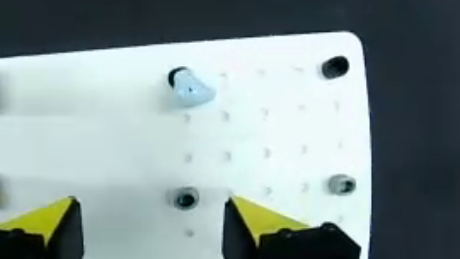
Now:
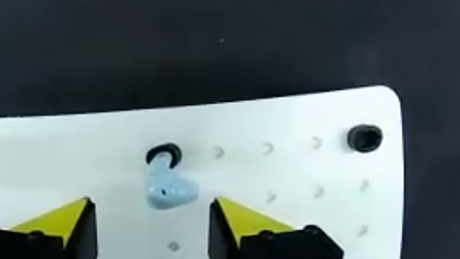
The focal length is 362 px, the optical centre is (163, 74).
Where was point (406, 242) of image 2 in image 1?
[375, 160]
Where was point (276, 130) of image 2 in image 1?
[265, 60]
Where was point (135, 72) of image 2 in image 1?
[153, 16]
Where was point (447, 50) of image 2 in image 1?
[399, 9]
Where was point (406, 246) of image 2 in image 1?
[375, 163]
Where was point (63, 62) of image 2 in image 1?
[92, 8]
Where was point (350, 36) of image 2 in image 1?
out of view
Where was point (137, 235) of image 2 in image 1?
[152, 150]
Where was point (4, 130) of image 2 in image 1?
[34, 65]
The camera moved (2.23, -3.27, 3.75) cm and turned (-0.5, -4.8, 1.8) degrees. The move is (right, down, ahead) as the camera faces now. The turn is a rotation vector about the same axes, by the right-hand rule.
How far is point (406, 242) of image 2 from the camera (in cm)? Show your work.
In image 1: (375, 160)
Lens distortion: too large to triangulate
Depth by eye ≈ 11.8 cm
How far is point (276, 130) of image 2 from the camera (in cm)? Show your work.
In image 1: (265, 60)
Lens distortion: too large to triangulate
Depth by eye ≈ 13.6 cm
